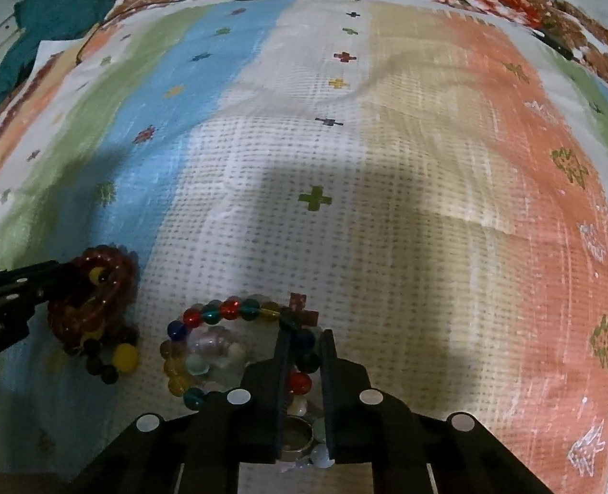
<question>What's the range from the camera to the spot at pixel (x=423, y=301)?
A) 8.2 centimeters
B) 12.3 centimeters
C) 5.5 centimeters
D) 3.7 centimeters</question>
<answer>B)</answer>
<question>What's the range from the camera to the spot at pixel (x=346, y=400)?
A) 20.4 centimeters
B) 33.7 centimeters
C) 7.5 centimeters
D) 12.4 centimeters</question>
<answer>C)</answer>
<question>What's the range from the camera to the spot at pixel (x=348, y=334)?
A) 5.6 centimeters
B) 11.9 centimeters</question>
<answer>B)</answer>
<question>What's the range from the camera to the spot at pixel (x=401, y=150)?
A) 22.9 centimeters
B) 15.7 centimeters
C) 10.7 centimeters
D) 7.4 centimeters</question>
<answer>B)</answer>
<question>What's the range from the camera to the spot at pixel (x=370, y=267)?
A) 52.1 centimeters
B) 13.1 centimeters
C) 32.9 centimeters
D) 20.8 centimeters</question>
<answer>B)</answer>
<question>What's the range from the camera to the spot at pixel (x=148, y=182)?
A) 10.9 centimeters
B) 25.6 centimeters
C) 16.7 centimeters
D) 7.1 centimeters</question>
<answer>C)</answer>
